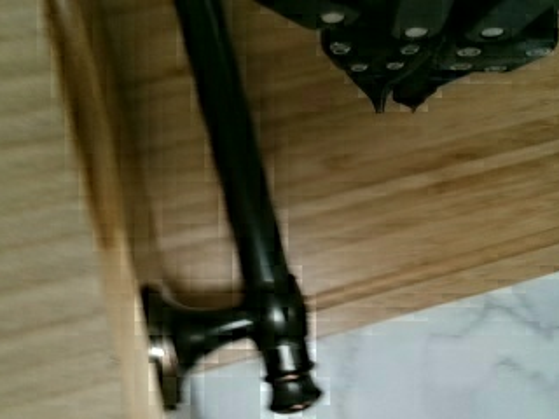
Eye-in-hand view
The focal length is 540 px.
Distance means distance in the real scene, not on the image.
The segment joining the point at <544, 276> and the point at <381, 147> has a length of 12.9 cm.
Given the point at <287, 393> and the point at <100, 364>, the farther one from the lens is the point at <100, 364>.
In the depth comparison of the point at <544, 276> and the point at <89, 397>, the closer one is the point at <89, 397>.
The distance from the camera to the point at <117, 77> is 30.5 cm.
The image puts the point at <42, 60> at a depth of 29.7 cm.
